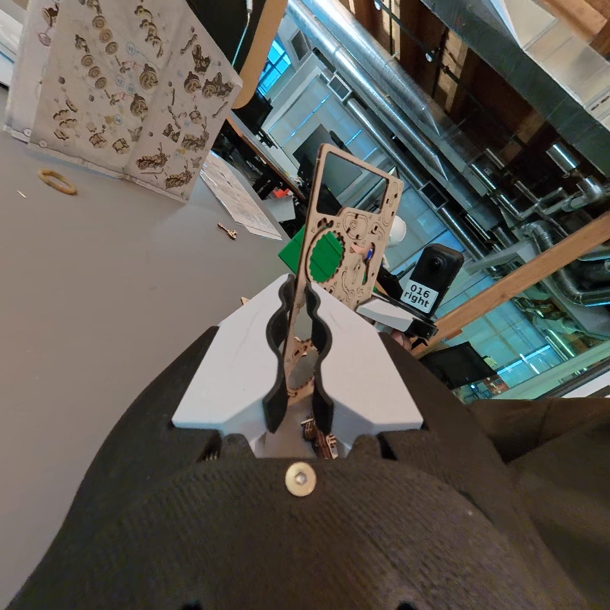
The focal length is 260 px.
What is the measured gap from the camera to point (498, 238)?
4437mm

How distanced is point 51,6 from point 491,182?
16.009 feet

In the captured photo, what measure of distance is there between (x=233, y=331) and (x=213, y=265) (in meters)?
0.23

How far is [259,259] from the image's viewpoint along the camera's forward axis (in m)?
0.43

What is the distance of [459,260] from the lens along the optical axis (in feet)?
0.93

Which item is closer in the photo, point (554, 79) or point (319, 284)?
point (319, 284)

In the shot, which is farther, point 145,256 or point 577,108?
point 577,108

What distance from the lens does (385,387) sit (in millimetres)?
73

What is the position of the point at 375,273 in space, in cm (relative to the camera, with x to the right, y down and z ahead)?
(5.4, -2.4, 19.5)

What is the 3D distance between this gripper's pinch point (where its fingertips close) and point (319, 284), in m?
0.01

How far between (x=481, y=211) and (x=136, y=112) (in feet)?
18.24

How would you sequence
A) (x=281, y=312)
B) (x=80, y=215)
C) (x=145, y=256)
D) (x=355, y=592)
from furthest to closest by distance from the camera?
(x=145, y=256) > (x=80, y=215) > (x=281, y=312) > (x=355, y=592)

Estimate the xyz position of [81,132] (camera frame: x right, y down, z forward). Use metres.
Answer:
(-0.183, -0.142, 0.210)

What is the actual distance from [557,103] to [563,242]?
1123 millimetres

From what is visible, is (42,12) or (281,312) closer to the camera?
(281,312)

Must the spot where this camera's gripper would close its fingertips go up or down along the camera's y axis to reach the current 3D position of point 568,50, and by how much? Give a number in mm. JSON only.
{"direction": "up", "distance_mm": 1792}

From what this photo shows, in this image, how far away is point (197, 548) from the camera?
4.2 cm

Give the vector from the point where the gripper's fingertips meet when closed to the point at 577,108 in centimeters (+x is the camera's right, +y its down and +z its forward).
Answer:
(195.8, -139.8, 168.7)

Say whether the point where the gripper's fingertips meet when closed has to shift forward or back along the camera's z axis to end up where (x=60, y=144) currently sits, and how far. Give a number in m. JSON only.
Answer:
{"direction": "forward", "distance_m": 0.048}

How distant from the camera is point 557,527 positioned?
0.698ft

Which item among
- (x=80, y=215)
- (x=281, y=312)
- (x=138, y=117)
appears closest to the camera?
(x=281, y=312)

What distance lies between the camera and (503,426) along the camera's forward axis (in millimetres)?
349

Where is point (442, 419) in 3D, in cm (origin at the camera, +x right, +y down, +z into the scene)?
(3.5, 2.9, 6.5)

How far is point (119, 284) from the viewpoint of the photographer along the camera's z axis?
0.18m

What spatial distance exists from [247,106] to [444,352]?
142.23 inches

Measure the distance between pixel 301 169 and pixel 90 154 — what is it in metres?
3.65

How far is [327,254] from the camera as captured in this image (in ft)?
1.69
